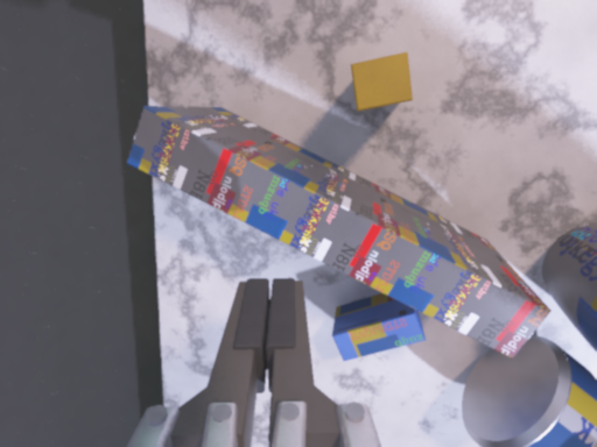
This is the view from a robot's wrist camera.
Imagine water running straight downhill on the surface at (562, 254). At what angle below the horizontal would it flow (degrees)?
Roughly 85 deg
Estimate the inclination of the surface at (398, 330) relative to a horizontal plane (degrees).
Roughly 0 deg
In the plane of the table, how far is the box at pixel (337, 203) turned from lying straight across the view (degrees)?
Roughly 25 deg
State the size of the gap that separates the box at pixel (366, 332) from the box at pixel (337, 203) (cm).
Roughly 2.7 centimetres
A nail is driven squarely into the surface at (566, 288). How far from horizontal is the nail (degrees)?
Roughly 3 deg
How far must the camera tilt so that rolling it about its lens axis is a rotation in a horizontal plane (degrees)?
Roughly 19 deg
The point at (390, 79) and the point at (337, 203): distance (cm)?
Roughly 6.5 centimetres
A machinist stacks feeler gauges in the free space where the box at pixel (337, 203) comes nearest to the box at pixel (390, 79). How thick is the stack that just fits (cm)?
Roughly 4.0 centimetres
